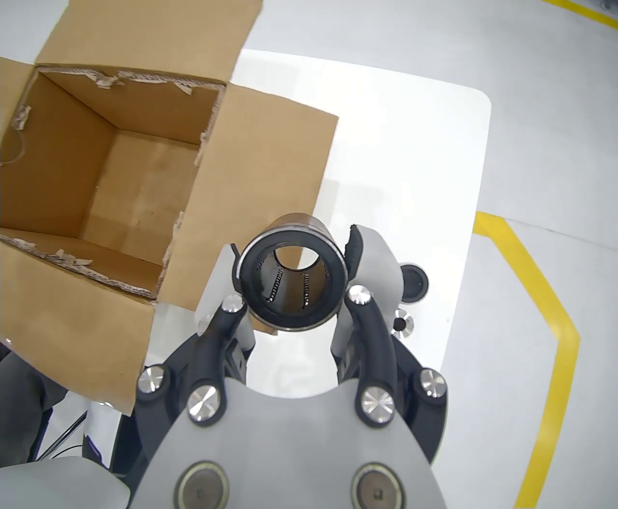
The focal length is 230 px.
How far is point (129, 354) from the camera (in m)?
0.218
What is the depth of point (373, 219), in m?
0.359
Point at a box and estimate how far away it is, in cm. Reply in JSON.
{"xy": [138, 163], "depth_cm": 40.6}
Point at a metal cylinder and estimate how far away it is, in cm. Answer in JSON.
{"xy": [288, 297], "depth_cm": 11.0}
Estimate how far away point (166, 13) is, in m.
0.248
